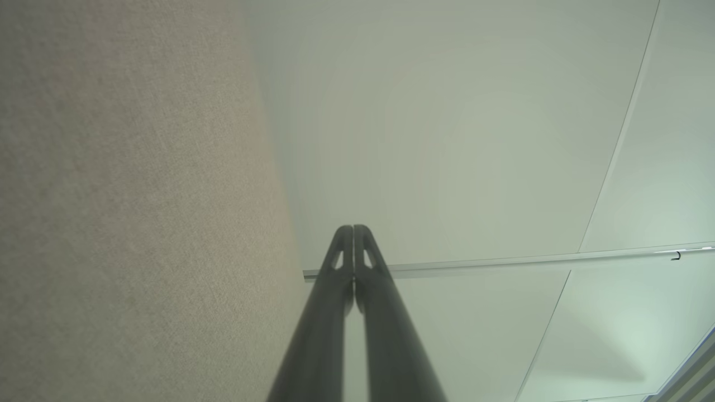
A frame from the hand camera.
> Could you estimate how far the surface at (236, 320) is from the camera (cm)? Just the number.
26.3
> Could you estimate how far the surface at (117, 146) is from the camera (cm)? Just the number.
15.2
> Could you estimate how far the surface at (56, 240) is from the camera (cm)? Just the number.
12.1
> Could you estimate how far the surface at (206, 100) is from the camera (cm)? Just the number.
24.3
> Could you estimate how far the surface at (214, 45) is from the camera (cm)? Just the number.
26.7
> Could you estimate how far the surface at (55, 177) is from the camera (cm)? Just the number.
12.1
